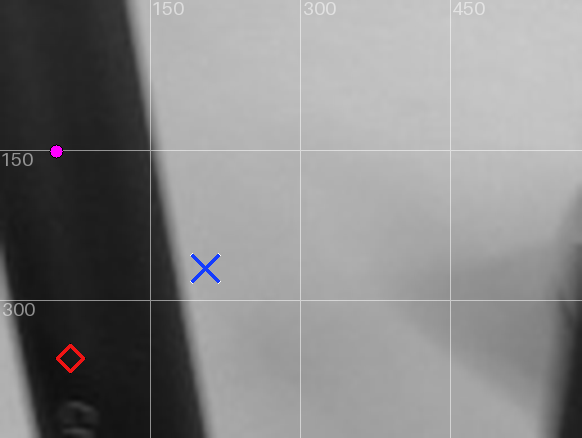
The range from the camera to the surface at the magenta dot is 3.8 inches.
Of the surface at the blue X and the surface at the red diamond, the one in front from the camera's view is the surface at the red diamond.
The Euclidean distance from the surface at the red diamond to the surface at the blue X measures 6.9 inches.
